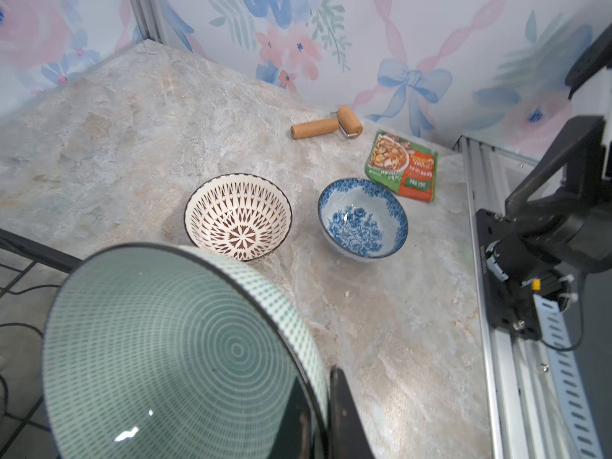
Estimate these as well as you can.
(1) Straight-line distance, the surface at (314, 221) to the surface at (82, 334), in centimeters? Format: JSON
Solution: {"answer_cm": 28.5}
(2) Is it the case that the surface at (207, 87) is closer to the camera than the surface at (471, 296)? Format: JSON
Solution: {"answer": false}
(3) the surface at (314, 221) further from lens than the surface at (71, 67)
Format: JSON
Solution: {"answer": false}
